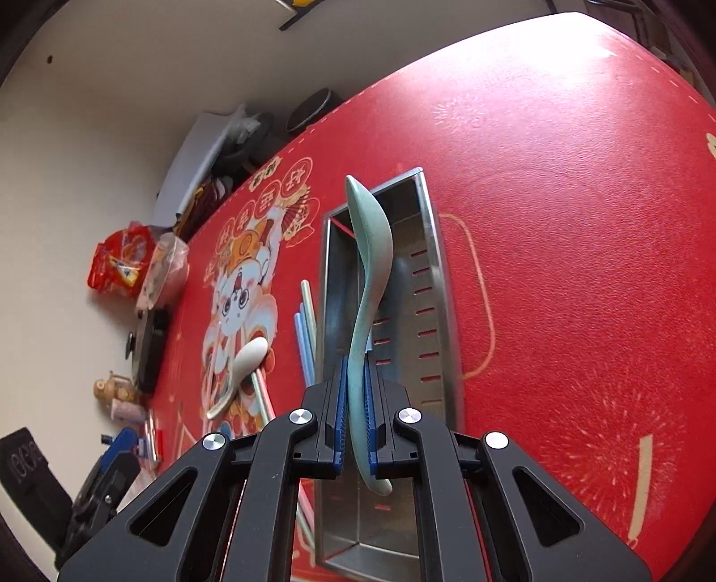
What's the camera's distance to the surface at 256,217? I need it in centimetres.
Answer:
about 43.5cm
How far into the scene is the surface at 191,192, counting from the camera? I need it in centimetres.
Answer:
about 77.7cm
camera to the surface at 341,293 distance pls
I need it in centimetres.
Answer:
about 21.5cm
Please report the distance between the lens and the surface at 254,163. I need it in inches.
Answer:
about 41.6in
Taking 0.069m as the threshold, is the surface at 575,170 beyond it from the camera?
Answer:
yes
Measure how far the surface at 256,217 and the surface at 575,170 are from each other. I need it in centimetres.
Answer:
about 44.4cm
